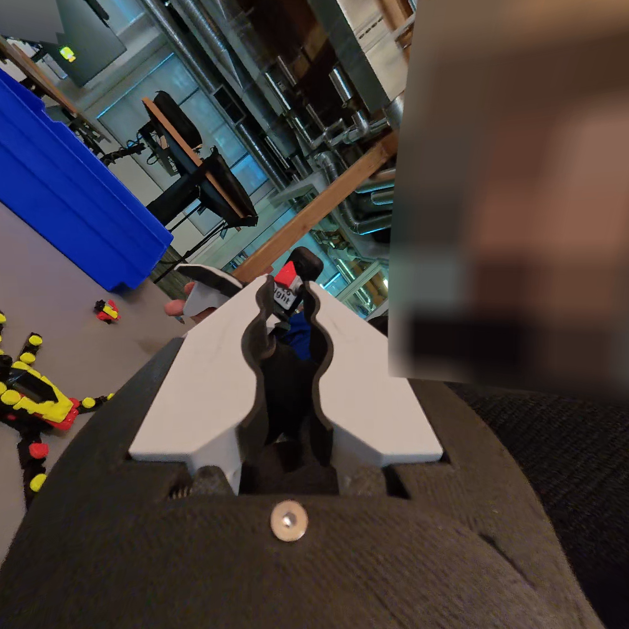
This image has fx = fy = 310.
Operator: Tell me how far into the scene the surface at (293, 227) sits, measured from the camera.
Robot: about 2982mm
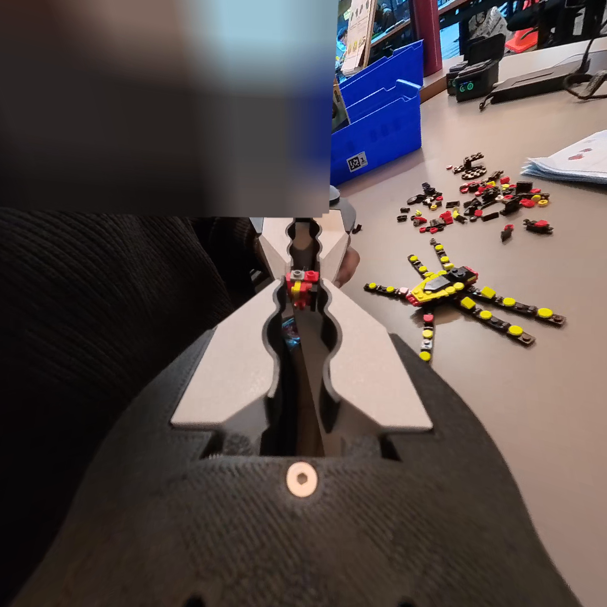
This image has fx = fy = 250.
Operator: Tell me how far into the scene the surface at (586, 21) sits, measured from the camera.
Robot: about 1532mm
